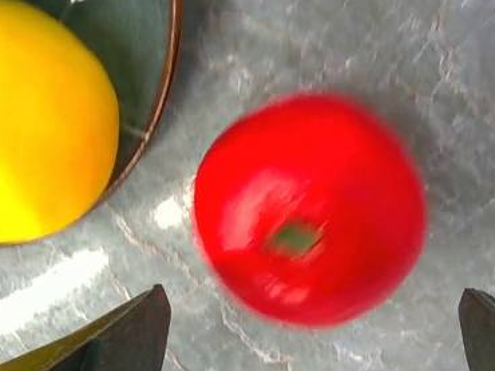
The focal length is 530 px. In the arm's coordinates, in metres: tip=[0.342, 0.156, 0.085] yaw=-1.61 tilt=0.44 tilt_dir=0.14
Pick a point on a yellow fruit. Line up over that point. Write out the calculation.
Yellow fruit: at (8, 113)
Where the gripper would land: (314, 302)
Offset right in the picture ≈ -0.079 m
Offset up in the picture ≈ 0.053 m
Picture right, in the arm's axes = (cos(yaw), sin(yaw)) = (cos(-1.61), sin(-1.61)) = (-0.039, -0.999)
Picture up, in the arm's axes = (-sin(yaw), cos(yaw)) = (0.999, -0.039)
Move = offset right · picture right + offset up · picture up = -0.079 · (-0.039, -0.999) + 0.053 · (0.999, -0.039) = (0.056, 0.077) m
Target = tip + move = (0.342, 0.156) + (0.056, 0.077) = (0.398, 0.233) m
Length of the move = √(0.056² + 0.077²) = 0.095 m
Lined up already (within 0.02 m)? 0.095 ≥ 0.02, so no
